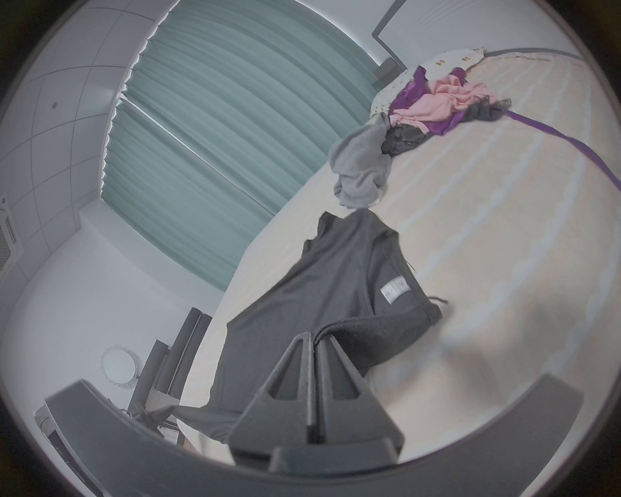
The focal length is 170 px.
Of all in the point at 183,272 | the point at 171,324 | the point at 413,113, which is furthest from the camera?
the point at 183,272

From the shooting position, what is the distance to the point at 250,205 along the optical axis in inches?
65.68

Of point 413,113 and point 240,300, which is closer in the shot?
point 413,113

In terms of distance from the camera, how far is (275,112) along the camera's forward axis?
1.164 meters

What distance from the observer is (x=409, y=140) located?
327 millimetres

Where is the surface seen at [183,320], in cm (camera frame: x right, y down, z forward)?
(-182.3, 102.1, 194.1)

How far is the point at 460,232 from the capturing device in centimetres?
15.0

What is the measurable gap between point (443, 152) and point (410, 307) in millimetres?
293

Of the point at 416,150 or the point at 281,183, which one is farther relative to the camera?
the point at 281,183

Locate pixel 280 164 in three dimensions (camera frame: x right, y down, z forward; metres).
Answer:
(-0.276, -0.784, 1.440)

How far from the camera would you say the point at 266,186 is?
156.1 centimetres

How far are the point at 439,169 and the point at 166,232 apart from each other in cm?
272.7

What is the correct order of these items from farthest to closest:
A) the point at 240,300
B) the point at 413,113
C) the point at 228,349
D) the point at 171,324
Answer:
the point at 171,324 → the point at 240,300 → the point at 228,349 → the point at 413,113

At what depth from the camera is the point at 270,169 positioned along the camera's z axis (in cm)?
146.3

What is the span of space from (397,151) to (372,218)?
0.239m

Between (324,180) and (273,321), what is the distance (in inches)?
27.07

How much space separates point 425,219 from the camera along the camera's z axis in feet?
0.656

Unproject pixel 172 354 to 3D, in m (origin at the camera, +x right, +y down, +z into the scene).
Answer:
(-1.656, 1.268, 1.448)

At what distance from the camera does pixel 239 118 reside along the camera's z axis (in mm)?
1178

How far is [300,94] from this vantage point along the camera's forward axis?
107.9 centimetres

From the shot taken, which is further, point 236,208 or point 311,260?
point 236,208

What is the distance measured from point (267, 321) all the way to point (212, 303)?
246.2 cm

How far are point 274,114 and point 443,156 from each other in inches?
57.70
